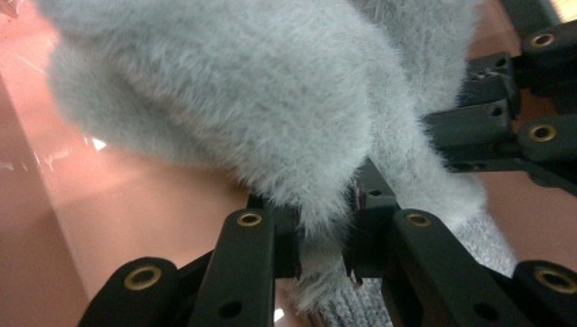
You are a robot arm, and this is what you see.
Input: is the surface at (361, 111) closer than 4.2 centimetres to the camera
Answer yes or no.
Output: No
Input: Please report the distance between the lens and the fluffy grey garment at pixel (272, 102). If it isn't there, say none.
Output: Approx. 8.1 centimetres
